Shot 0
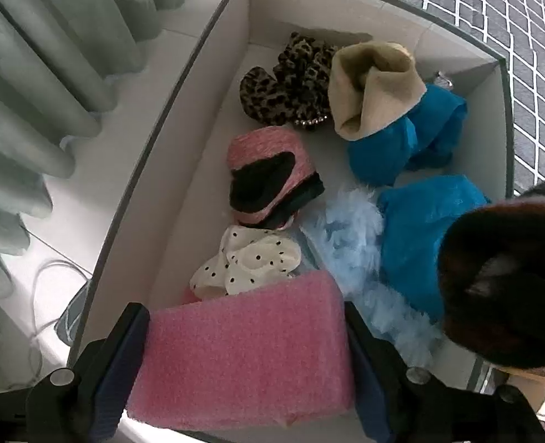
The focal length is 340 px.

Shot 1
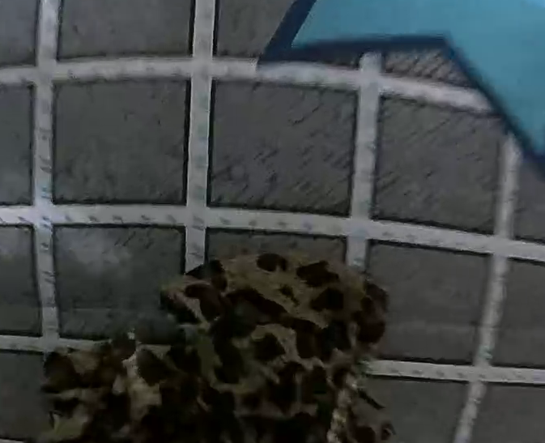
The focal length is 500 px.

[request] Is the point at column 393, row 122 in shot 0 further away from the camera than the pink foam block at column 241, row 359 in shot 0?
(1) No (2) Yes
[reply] (2)
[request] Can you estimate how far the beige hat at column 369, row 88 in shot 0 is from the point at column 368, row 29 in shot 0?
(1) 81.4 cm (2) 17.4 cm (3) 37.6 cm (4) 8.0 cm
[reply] (4)
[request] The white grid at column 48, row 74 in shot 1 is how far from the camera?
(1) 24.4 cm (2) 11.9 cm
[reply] (2)
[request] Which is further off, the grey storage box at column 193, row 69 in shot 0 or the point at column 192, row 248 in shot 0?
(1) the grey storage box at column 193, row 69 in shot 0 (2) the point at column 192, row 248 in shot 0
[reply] (2)
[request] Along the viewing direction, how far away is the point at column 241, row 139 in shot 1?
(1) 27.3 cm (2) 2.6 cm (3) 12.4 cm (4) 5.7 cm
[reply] (3)
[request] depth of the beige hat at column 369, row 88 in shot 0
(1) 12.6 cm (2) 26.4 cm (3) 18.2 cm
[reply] (3)
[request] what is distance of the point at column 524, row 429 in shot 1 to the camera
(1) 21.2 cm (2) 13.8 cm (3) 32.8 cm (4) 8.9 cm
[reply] (2)
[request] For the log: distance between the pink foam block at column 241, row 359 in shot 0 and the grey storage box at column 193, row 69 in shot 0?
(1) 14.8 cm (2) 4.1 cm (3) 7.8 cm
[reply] (1)
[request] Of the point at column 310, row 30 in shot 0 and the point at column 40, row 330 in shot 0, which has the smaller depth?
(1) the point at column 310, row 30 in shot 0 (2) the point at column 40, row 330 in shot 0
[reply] (1)
